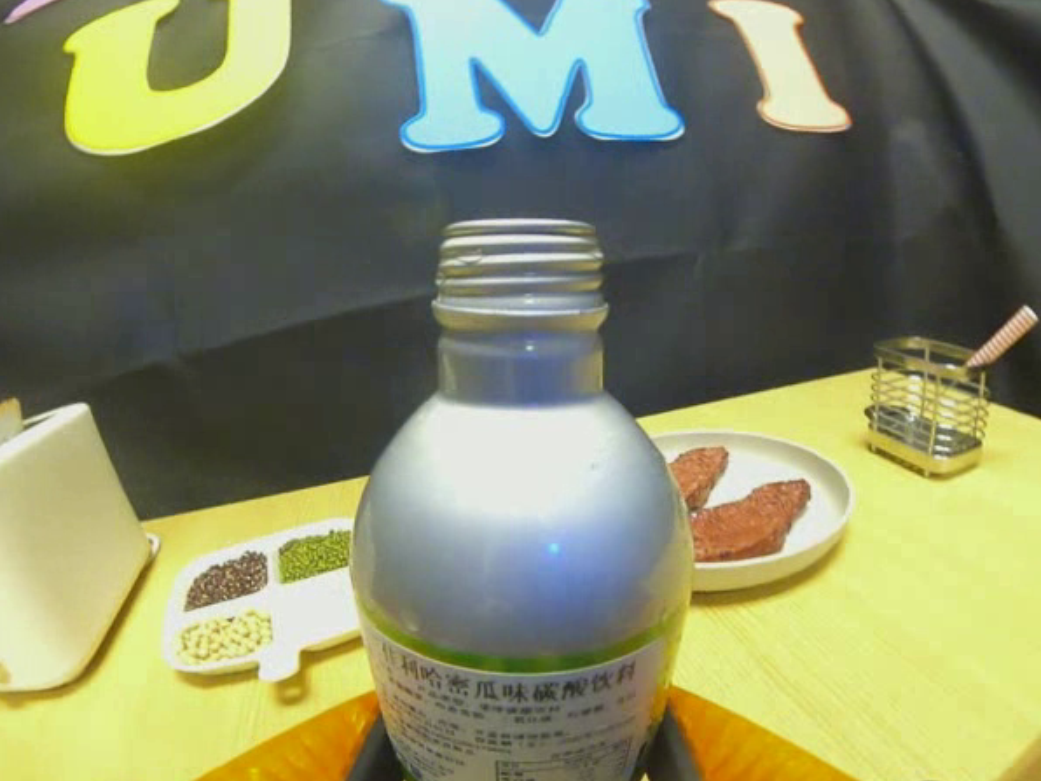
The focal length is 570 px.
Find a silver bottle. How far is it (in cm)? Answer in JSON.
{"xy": [521, 521], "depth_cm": 8.3}
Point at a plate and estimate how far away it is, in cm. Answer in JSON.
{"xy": [762, 456], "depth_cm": 42.6}
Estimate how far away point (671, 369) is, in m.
0.691
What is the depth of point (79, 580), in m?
0.290
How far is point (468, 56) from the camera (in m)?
0.478
